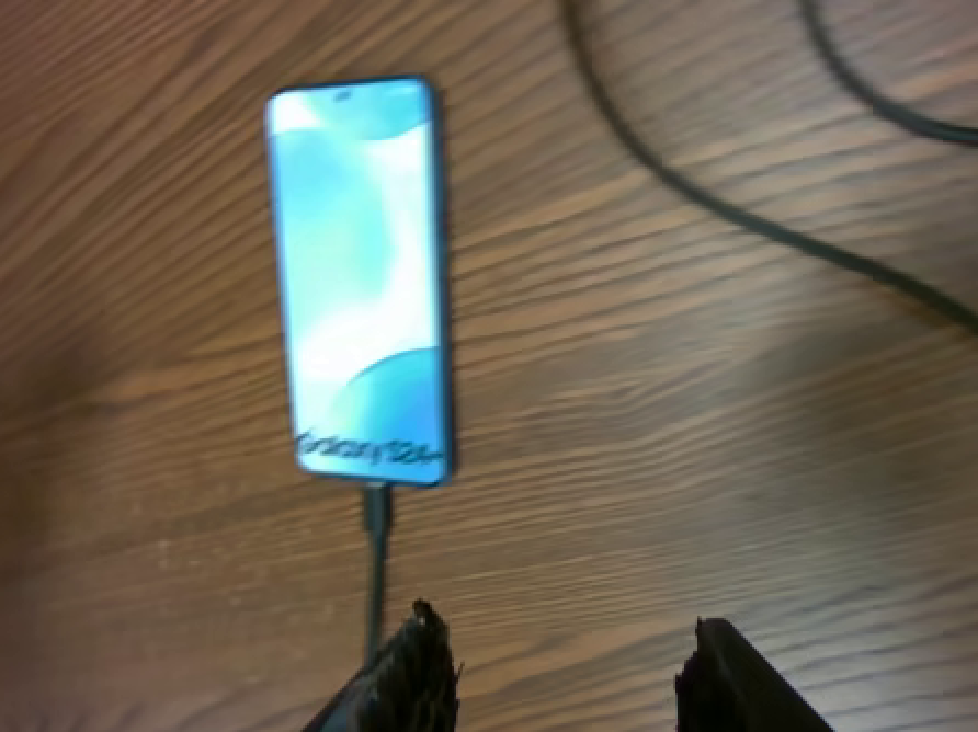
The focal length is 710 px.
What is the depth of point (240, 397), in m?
0.321
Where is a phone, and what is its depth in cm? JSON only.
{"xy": [351, 130], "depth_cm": 26.9}
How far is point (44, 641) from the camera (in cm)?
39.6
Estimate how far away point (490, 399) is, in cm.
28.2
